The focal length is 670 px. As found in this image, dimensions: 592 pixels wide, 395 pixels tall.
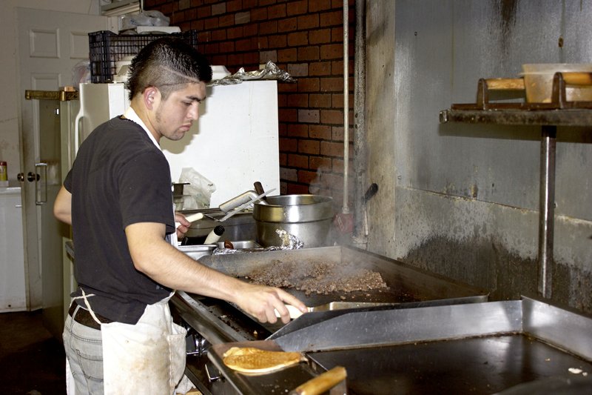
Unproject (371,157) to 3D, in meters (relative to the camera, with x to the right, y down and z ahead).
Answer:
(0.43, -0.23, 3.81)

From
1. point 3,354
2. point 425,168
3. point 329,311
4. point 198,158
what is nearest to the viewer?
point 329,311

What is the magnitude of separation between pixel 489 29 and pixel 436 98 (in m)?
0.48

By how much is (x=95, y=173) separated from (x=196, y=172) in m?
2.03

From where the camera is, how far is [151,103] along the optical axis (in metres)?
2.50

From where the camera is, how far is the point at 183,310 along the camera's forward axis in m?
2.78

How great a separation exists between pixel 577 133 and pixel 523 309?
753 mm

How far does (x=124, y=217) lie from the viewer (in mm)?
2152

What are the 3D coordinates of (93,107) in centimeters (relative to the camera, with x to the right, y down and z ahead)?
(-134, -59, 445)

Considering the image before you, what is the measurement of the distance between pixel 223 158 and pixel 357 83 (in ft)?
3.71

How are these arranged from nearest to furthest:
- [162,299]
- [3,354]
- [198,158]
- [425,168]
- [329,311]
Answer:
1. [329,311]
2. [162,299]
3. [425,168]
4. [198,158]
5. [3,354]

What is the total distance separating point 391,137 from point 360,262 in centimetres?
79

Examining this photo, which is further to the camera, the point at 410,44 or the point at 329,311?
the point at 410,44

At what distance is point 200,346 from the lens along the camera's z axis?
9.27ft

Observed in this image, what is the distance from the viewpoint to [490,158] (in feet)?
9.84

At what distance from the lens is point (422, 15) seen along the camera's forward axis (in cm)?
337

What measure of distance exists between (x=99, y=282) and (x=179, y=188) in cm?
183

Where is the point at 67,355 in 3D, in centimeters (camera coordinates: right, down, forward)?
(-93, 64, 275)

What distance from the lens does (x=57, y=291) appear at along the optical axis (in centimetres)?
575

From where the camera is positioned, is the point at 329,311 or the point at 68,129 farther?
the point at 68,129

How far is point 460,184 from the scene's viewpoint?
3.19 metres

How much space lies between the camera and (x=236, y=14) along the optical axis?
5070mm

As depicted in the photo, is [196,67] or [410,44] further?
[410,44]
